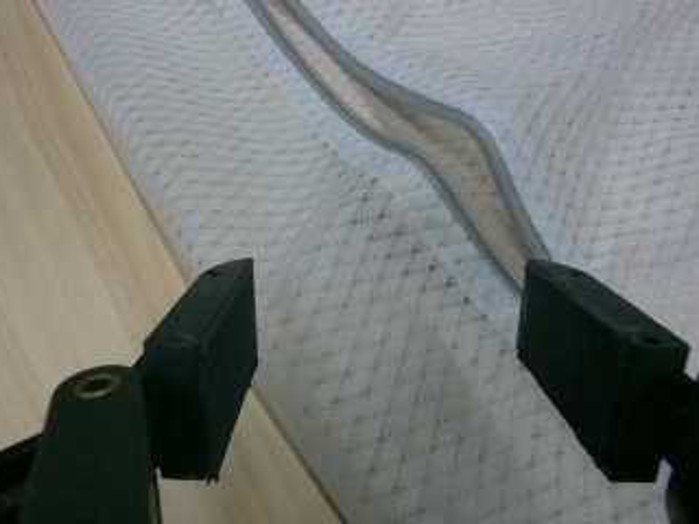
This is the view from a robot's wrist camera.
Prompt: At what distance from the camera does pixel (403, 282) appear (cm)? Round it.
Response: 14 centimetres

Prompt: Out of pixel (472, 138) and pixel (330, 108), which one is the farther away?
Response: Pixel (330, 108)

Prompt: What distance is pixel (182, 223) from the camera at (cm)? Round it.
Response: 15 centimetres

